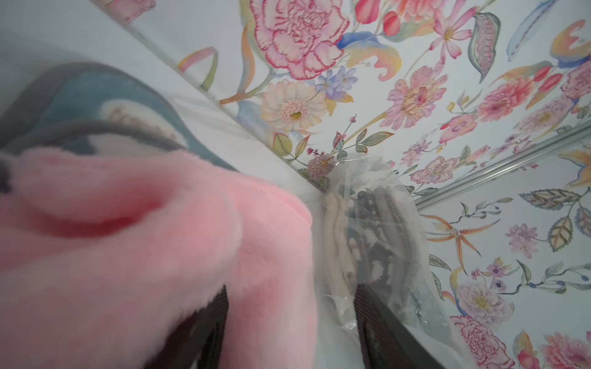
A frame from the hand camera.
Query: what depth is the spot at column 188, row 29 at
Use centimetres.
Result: 27
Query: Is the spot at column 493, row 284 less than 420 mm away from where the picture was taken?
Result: no
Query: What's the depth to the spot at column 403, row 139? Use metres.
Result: 0.55
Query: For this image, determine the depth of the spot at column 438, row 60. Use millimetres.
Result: 398
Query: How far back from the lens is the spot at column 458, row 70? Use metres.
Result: 0.42
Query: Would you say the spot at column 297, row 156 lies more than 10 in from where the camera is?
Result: yes
